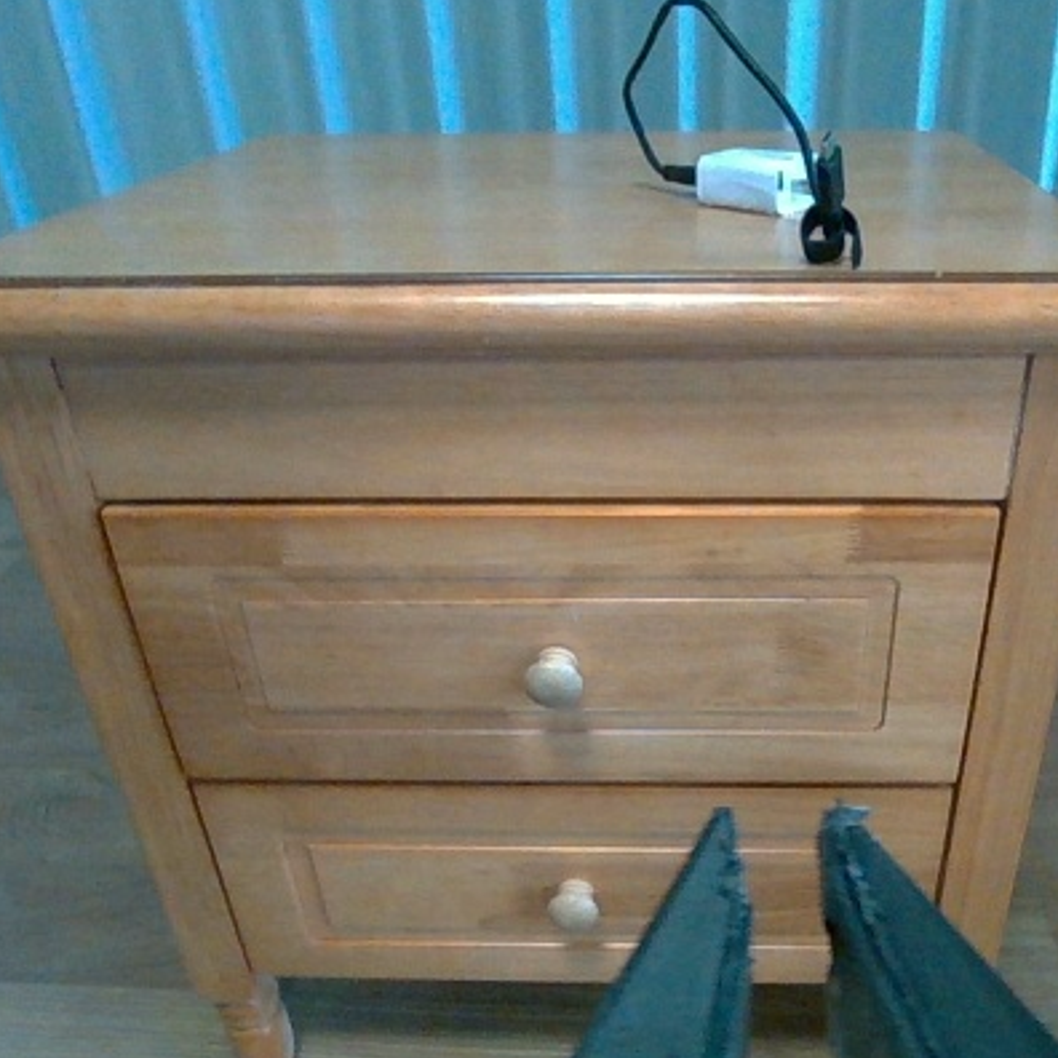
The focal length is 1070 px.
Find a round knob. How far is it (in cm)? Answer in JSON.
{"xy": [551, 677], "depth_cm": 45.2}
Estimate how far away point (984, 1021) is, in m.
0.07
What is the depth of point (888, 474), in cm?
42.1
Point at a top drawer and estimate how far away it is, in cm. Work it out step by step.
Position in the image: (458, 428)
Edge pixels: (76, 430), (1013, 430)
Span in pixels = 1013 − 76 = 937 px
Actual span ≈ 36.8 cm
Distance = focal length × actual span / span in pixels = 1070 × 36.8 / 937 = 42.0 cm
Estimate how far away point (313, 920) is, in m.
0.57
